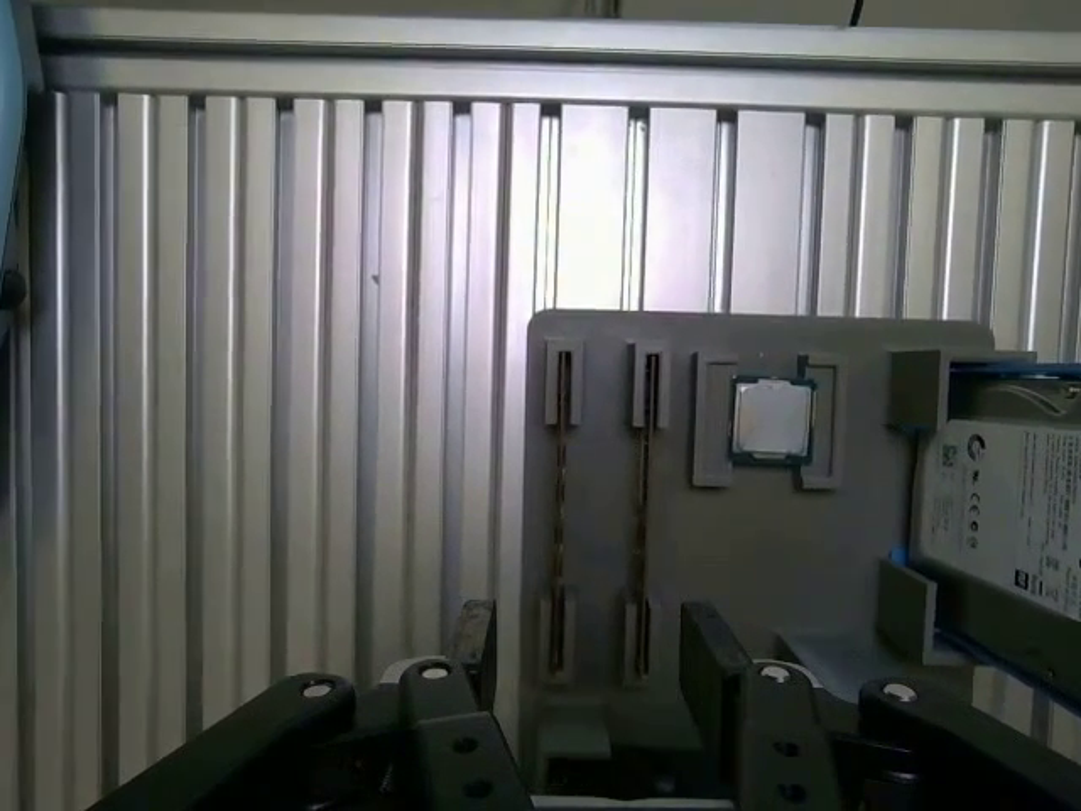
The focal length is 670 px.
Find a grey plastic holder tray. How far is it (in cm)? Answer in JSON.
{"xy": [782, 544], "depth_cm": 29.6}
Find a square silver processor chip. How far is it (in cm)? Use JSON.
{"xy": [771, 409], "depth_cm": 28.1}
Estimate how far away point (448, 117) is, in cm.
29.6
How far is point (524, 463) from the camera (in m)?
0.298
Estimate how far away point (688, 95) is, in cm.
29.4
